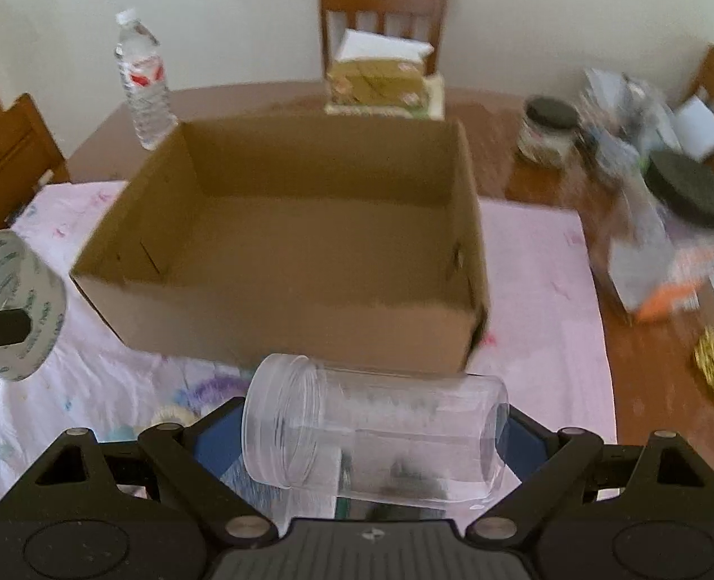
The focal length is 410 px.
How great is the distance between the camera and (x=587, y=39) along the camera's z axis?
1001 mm

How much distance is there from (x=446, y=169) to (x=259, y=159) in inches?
7.60

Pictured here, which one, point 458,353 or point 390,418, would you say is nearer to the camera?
point 390,418

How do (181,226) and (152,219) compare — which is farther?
(181,226)

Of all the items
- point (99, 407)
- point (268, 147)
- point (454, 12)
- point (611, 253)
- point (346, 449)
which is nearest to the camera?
point (346, 449)

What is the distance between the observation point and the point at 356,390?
12.0cm

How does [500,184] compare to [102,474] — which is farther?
[500,184]

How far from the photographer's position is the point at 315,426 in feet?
0.379

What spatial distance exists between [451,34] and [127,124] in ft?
3.219

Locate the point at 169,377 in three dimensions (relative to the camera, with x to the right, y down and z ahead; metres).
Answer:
(-0.159, 0.072, 0.324)

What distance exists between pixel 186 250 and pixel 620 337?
0.440 meters

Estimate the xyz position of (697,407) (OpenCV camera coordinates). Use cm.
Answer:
(31.3, 10.5, 28.0)

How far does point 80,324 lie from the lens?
0.358 m

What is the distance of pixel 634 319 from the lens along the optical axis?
33.7cm

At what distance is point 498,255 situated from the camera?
1.293 feet

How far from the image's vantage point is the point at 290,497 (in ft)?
0.678

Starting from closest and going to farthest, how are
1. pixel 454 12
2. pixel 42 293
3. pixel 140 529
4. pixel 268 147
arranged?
pixel 140 529, pixel 42 293, pixel 268 147, pixel 454 12

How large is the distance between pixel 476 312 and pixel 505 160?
0.355 meters

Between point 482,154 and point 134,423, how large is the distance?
1.636 ft

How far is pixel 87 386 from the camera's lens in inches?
12.50

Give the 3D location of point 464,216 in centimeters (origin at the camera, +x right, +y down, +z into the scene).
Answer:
(8.3, -5.8, 31.7)

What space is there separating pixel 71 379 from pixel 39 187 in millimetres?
499

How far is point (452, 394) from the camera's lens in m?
0.117
